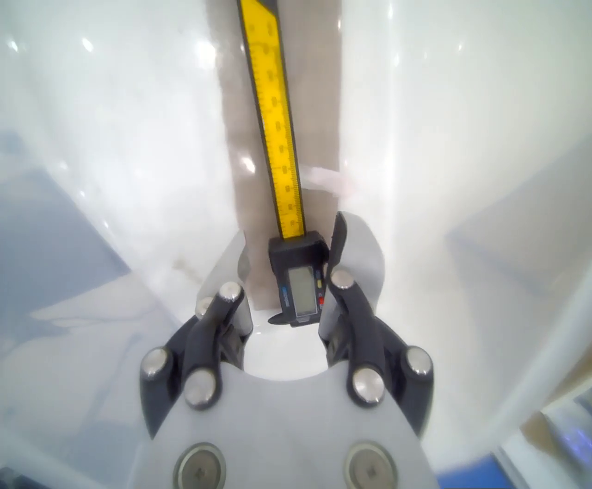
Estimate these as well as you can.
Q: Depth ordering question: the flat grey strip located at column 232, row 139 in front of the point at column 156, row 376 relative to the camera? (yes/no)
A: No.
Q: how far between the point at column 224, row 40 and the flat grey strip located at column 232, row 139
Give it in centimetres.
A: 4.1 cm.
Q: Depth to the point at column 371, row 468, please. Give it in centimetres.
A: 4.3 cm.
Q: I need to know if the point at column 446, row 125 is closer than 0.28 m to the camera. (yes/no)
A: Yes.
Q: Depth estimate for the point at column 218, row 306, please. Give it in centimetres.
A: 8.3 cm.
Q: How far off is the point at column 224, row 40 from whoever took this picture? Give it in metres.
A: 0.093 m.
